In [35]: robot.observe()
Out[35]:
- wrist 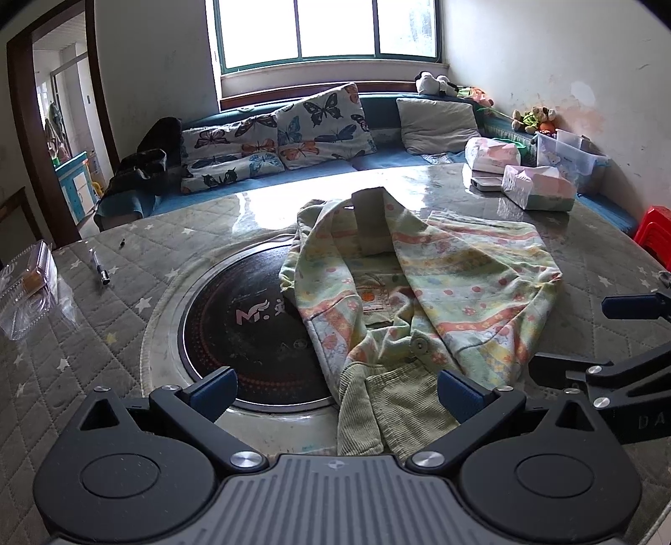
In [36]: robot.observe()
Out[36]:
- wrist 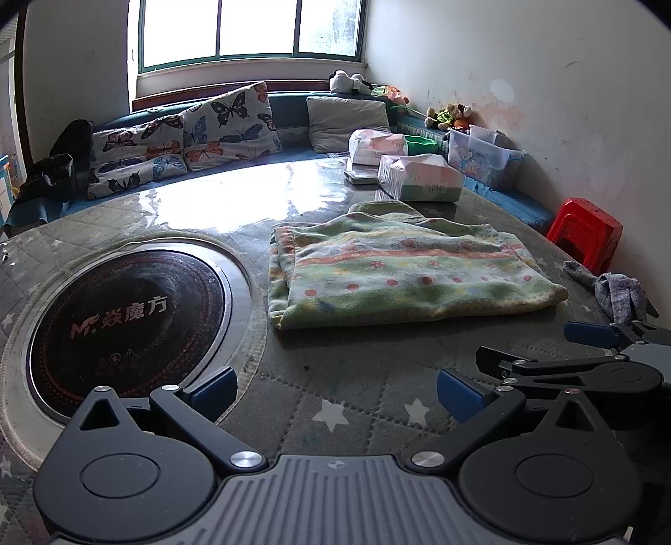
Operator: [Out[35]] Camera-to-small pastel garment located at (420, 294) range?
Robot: 0.29 m
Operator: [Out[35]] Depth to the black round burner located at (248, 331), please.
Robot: 0.28 m
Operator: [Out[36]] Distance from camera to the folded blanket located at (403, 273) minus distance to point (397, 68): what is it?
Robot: -1.87 m
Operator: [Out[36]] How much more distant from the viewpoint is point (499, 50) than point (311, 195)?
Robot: 0.86 m
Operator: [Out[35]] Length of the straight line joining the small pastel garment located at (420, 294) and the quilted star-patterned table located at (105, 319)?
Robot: 0.36 m
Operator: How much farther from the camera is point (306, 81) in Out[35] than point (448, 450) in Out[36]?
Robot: 2.10 m
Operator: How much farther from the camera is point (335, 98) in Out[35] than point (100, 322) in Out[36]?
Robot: 1.41 m
